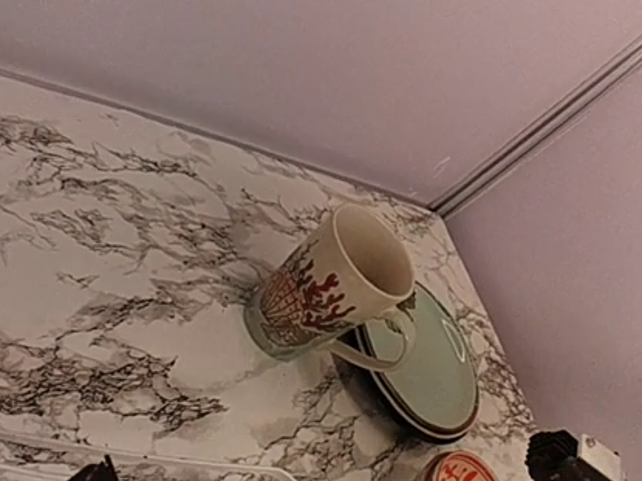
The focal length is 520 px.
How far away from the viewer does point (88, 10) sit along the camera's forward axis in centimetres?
42.9

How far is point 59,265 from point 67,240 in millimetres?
25

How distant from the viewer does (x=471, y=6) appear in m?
0.58

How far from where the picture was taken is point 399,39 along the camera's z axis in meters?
0.59

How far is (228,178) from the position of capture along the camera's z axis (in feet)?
1.89

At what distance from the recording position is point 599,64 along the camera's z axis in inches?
29.45

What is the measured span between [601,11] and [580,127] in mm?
223

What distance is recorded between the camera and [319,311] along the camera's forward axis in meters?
0.41

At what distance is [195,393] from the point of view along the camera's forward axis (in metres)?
0.39

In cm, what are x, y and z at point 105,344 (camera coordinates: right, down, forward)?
(-16.0, 7.7, 36.1)

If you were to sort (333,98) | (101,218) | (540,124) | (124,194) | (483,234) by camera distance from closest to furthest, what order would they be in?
1. (101,218)
2. (124,194)
3. (333,98)
4. (540,124)
5. (483,234)

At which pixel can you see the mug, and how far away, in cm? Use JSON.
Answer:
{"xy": [328, 286], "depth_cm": 40.1}

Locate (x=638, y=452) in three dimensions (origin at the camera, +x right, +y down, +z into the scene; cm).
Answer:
(48.2, 32.7, 65.3)

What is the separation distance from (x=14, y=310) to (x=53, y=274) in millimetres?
47

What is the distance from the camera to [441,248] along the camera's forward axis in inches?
33.92

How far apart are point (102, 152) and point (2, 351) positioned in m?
0.23

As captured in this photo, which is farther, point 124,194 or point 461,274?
point 461,274

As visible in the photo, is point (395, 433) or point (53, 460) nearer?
point (53, 460)
